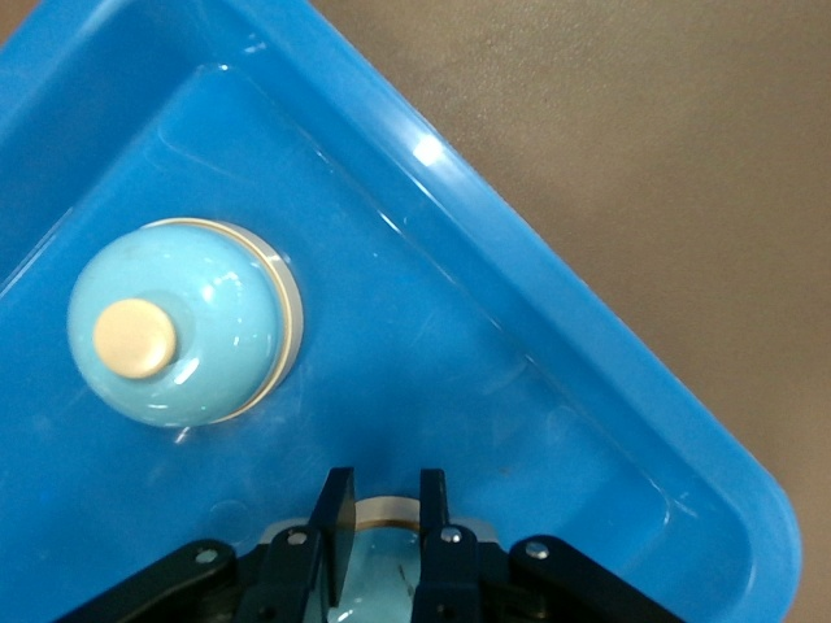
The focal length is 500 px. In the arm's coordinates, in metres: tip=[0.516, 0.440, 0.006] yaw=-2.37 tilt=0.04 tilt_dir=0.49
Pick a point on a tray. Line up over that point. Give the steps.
Tray: at (460, 353)
Where the gripper would land: (385, 496)
Gap right in the picture ≈ 0.025 m
Gap up in the picture ≈ 0.046 m
Picture right, in the arm's axes = (cos(yaw), sin(yaw)) = (cos(-2.37), sin(-2.37)) = (-0.717, -0.697)
Picture up, in the arm's axes = (-sin(yaw), cos(yaw)) = (0.697, -0.717)
Move = gap right * picture right + gap up * picture up = 0.025 * (-0.717, -0.697) + 0.046 * (0.697, -0.717) = (0.014, -0.050) m
Goal = tip + move = (0.516, 0.440) + (0.014, -0.050) = (0.530, 0.390) m
Distance to move = sqrt(0.014^2 + (-0.050)^2) = 0.052 m
Lined up before the move (within 0.02 m)? 0.052 >= 0.02, so no
